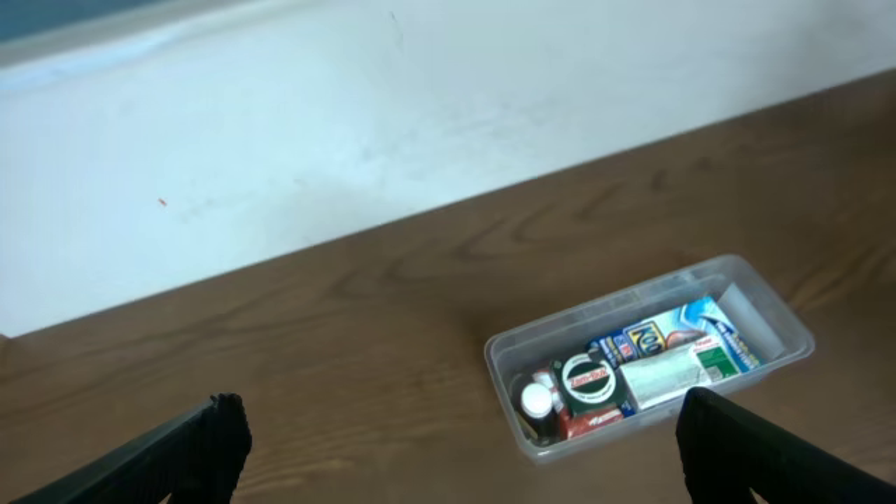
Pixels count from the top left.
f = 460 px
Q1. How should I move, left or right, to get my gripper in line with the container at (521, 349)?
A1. Right.

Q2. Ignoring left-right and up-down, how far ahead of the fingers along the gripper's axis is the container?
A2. ~34.9 cm.

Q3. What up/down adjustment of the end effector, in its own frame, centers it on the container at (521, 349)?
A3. Down 25.7 cm.

